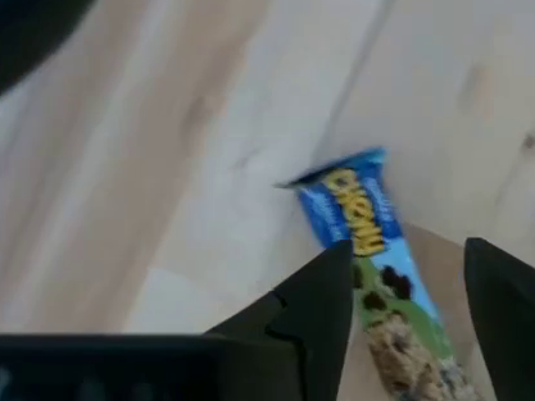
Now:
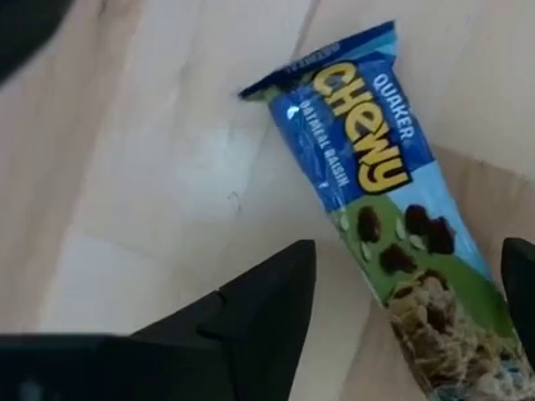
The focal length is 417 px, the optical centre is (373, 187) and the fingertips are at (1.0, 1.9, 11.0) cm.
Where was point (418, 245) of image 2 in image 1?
[389, 292]
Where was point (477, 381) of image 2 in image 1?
[425, 388]
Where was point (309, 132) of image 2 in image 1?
[323, 213]
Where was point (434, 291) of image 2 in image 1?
[397, 324]
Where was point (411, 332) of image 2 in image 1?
[380, 351]
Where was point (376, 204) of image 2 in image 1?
[362, 263]
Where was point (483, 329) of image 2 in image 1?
[429, 353]
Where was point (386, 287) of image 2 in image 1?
[365, 319]
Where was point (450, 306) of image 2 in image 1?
[408, 335]
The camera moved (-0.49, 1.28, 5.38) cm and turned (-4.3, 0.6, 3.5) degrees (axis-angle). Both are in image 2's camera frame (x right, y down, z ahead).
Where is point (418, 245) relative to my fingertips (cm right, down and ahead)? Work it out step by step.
In image 1: (389, 292)
Lens distortion: small
With the camera's turn undone = (389, 292) rotated by (4.3, -0.6, -3.5) degrees = (390, 258)
Parallax in x = 390 - 418 = -28 px
Pixels from centre = 390 - 373 = 17 px
Depth = (focal length × move right - pixels from centre × move ahead) / parallax = (417 × (-0.49) - 17 × 5.38) / (-28) = (-204.33 - 91.46) / (-28) = -295.79 / (-28) = 10.6 cm
Right of the camera = (x - centre x) × depth / focal length = (418 - 373) × 10.6 / 417 = 1.1 cm
Down from the camera = (y - centre y) × depth / focal length = (245 - 187) × 10.6 / 417 = 1.5 cm
From the fingertips = (right, down, depth) - fingertips = (1.1, 1.5, 10.6) - (1.0, 1.9, 11.0) = (0.1, -0.4, -0.4) cm
Would the fingertips close on that exact spot? yes
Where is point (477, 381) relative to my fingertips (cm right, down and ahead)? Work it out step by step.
In image 1: (425, 388)
Lens distortion: small
With the camera's turn undone = (425, 388) rotated by (4.3, -0.6, -3.5) degrees = (430, 347)
Parallax in x = 430 - 477 = -47 px
Pixels from centre = 430 - 373 = 57 px
Depth = (focal length × move right - pixels from centre × move ahead) / parallax = (417 × (-0.49) - 57 × 5.38) / (-47) = (-204.33 - 306.66) / (-47) = -510.99 / (-47) = 10.9 cm
Right of the camera = (x - centre x) × depth / focal length = (477 - 373) × 10.9 / 417 = 2.7 cm
Down from the camera = (y - centre y) × depth / focal length = (381 - 187) × 10.9 / 417 = 5.1 cm
From the fingertips = (right, down, depth) - fingertips = (2.7, 5.1, 10.9) - (1.0, 1.9, 11.0) = (1.7, 3.2, -0.1) cm
Would the fingertips close on that exact spot? no
